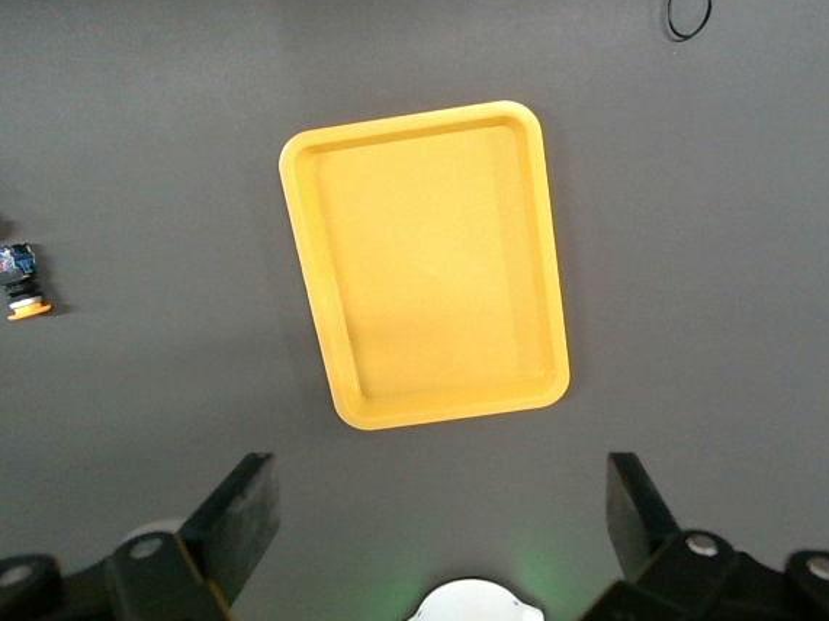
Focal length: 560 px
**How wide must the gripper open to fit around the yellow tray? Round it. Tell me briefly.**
Roughly 26 cm.

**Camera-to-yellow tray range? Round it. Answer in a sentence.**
I'd estimate 60 cm.

